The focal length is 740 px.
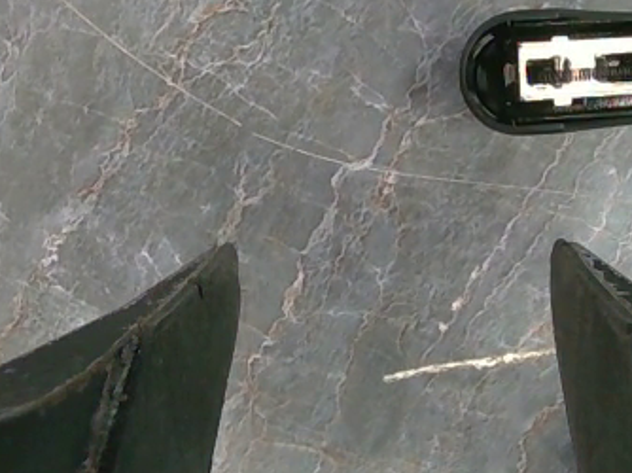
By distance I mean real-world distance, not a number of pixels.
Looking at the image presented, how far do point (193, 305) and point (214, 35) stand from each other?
0.094 meters

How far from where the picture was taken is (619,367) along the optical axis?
0.099 metres

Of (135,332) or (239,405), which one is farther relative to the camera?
(239,405)

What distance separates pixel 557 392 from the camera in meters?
0.199

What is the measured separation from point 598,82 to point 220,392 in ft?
0.333

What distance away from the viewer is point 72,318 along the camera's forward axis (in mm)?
209

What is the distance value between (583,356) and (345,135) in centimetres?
9.4

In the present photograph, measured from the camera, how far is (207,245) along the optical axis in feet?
0.661

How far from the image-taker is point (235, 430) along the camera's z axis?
0.210 metres

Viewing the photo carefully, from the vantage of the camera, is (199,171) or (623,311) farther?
(199,171)

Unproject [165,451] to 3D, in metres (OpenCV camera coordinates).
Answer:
(-0.020, 0.029, 0.109)

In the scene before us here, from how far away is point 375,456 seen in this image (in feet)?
0.680

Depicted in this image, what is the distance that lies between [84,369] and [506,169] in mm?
129

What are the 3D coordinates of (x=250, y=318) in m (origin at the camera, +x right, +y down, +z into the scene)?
(-0.017, 0.021, 0.204)

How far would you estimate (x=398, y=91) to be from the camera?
0.619ft

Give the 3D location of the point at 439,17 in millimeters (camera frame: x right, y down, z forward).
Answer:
(32, -56, 184)

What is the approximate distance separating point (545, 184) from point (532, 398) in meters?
0.058

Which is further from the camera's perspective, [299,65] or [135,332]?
[299,65]

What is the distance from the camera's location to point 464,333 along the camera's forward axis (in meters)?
0.198

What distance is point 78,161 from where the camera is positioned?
0.201 meters

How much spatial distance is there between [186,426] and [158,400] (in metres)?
0.016
